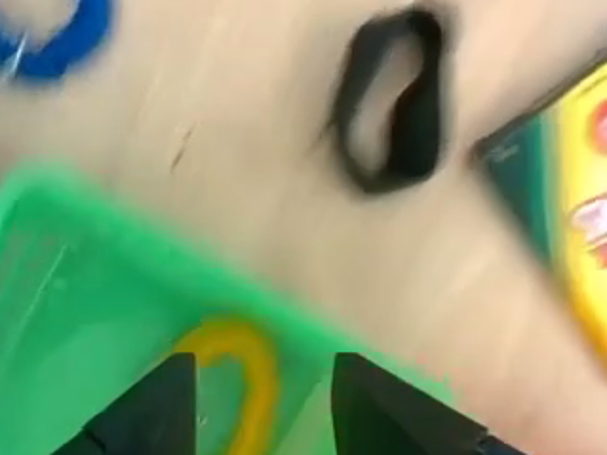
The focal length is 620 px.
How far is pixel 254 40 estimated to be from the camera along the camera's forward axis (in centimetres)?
18.3

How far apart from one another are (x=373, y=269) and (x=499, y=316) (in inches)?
1.82

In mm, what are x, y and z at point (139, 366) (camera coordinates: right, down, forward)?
(-50, 42, 181)

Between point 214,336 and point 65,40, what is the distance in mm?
95

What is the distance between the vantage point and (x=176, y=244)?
0.417ft

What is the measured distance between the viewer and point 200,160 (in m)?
0.182

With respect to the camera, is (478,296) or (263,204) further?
(478,296)

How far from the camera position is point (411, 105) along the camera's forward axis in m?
0.181

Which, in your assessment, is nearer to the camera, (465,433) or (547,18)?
(465,433)

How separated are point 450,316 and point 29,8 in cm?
15.8

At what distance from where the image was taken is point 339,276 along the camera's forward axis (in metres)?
0.197

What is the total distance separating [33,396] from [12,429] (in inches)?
0.48

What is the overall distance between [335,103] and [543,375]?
4.53 inches

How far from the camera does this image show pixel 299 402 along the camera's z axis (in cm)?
19.4

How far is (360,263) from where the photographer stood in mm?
198

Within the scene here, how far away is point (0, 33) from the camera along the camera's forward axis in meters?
0.165

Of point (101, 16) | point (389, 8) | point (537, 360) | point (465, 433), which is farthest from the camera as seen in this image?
point (537, 360)

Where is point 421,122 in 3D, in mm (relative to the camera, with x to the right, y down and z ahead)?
(32, -29, 180)

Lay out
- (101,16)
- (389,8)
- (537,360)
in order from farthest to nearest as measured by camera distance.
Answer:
(537,360) → (389,8) → (101,16)

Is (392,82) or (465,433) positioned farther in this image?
(392,82)

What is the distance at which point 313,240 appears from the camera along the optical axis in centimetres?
19.3

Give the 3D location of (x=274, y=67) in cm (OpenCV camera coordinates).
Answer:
(-0.9, -4.7, 18.6)

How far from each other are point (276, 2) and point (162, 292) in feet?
0.297
